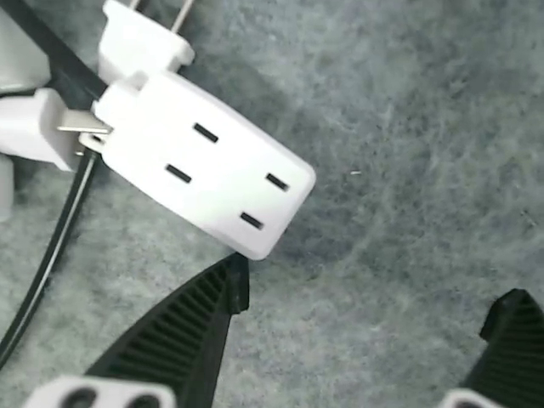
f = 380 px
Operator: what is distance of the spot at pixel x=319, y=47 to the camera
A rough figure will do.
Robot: Approximately 114 millimeters
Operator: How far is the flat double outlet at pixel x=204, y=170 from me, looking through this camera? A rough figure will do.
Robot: Approximately 98 millimeters
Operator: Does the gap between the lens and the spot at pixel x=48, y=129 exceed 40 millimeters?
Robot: Yes
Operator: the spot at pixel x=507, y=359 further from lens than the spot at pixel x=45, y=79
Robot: No
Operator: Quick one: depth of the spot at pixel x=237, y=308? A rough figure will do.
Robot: Approximately 109 millimeters
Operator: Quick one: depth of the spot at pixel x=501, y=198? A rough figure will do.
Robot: Approximately 120 millimeters
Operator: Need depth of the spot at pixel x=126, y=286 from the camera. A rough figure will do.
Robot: Approximately 128 millimeters
